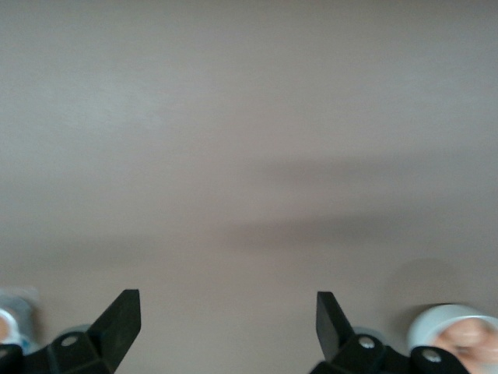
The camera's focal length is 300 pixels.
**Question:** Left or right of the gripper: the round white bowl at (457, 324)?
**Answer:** Right.

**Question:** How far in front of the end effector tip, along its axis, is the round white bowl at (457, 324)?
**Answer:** 0.190 metres.

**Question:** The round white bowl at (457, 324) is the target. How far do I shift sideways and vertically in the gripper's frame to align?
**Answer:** Right: 0.270 metres; down: 0.132 metres.

